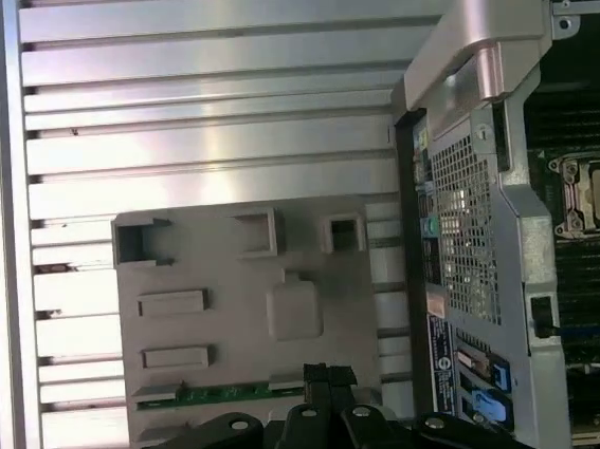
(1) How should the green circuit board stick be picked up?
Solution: Grip it gently by its edges and lift it straight out without bending it.
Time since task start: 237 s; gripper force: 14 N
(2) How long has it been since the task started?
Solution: 237 s
(3) Please tell me the depth of the fixture plate at x=230, y=314 as seen from the camera. Measure in centimetres. Reply in plain English.
Solution: The depth is 35.6 cm.
(4) How far from the camera would you say point x=334, y=63 is in centimetres? Reply in plain English.
Solution: Around 37.3 cm.
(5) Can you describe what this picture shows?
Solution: A dark gripper reaches over a grey holder with raised slots and a green circuit board strip, on a ribbed metal surface beside an open metal computer chassis.
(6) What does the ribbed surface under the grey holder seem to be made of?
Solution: Bare metal, probably aluminium
